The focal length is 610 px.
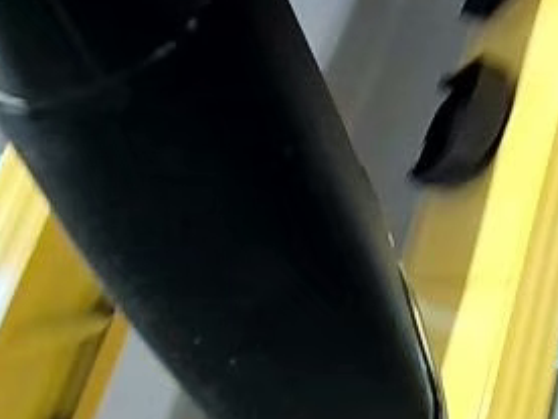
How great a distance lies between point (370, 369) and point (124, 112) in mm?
44

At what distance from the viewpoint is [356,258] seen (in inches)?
2.78

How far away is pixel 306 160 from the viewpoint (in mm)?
64

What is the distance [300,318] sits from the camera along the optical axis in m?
0.072

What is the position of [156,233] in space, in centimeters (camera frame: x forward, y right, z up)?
(6.5, -1.2, -0.2)

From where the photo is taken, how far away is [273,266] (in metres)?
0.068

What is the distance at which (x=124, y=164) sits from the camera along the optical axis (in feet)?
0.197

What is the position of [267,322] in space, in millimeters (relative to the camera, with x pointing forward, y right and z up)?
(71, -1, -12)

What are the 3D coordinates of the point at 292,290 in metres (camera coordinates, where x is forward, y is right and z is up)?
(0.069, 0.002, -0.009)

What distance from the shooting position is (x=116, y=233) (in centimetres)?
6.5

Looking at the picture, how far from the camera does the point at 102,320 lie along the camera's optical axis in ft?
2.042

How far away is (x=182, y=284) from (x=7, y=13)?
32 millimetres

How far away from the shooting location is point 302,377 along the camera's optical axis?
7.6 centimetres

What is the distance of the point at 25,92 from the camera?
57 millimetres
